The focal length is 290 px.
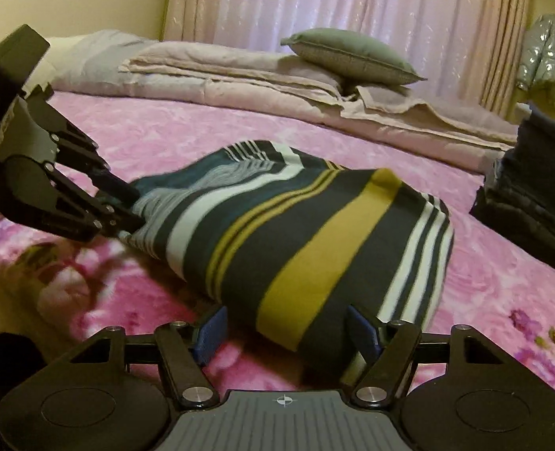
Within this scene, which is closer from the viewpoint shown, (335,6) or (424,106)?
(424,106)

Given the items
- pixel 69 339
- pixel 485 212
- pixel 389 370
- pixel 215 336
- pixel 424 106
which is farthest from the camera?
pixel 424 106

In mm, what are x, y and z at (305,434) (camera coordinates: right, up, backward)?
(5, -38, -44)

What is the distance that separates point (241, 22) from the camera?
1.617 m

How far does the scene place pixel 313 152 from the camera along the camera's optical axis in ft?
1.624

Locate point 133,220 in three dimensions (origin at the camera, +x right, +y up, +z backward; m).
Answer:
(-0.106, 0.004, -0.200)

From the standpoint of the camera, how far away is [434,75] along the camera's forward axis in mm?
1522

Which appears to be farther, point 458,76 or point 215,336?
point 458,76

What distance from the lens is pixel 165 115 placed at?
621 millimetres

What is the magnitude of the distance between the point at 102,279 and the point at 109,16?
1.932 metres

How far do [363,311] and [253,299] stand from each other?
2.37 inches

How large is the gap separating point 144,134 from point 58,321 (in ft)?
1.356

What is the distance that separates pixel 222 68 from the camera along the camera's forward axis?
0.736 metres

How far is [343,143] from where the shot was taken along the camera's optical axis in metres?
0.594

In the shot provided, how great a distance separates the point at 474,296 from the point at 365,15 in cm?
185.7

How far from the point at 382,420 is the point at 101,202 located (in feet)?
0.648

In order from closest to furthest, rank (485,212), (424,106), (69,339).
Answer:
(69,339) < (485,212) < (424,106)

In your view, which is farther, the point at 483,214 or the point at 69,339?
the point at 483,214

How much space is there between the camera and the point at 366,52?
0.675 meters

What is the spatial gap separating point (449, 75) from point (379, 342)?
6.674 feet

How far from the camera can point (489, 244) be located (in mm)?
337

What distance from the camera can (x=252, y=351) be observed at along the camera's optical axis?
160mm

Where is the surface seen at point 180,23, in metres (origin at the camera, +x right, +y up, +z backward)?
(-0.697, 1.453, -1.678)
